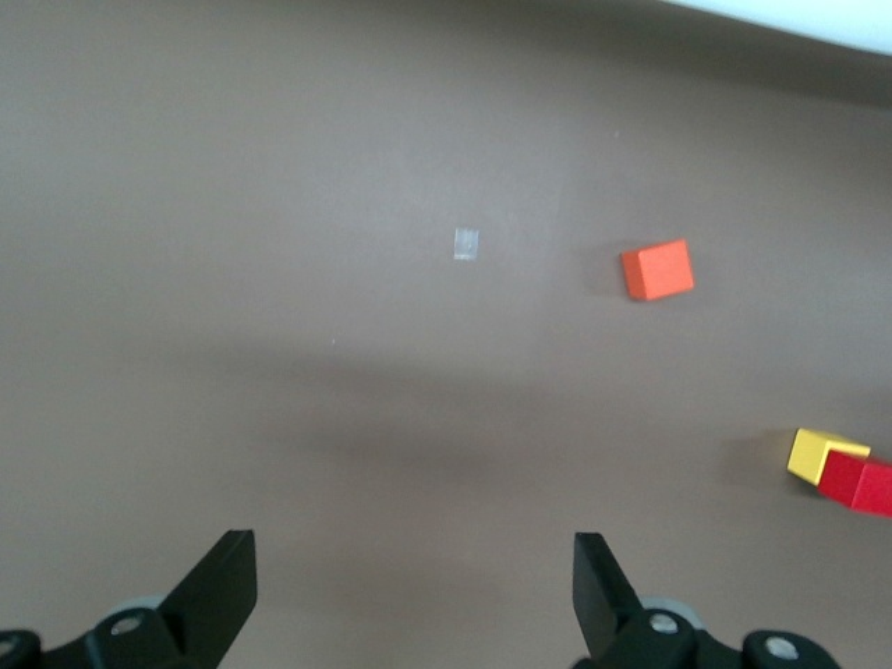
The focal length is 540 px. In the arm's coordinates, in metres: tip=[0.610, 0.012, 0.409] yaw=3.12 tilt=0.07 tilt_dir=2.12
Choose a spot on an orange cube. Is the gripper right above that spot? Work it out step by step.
Orange cube: pixel (658, 271)
Where the gripper would land: (425, 341)
Offset right in the image ≈ 0.231 m
Offset up in the image ≈ 0.070 m
Image right, in the arm's axes = (cos(yaw), sin(yaw)) = (cos(3.12), sin(3.12)) = (-1.000, 0.022)
Image up, in the arm's axes = (-sin(yaw), cos(yaw)) = (-0.022, -1.000)
Move = offset right · image right + offset up · image up = 0.231 · (-1.000, 0.022) + 0.070 · (-0.022, -1.000) = (-0.233, -0.065) m
Goal = tip + move = (0.610, 0.012) + (-0.233, -0.065) = (0.377, -0.053) m
Distance to move = √((-0.233)² + (-0.065)²) = 0.242 m
Lined up (within 0.02 m)? 0.242 ≥ 0.02, so no
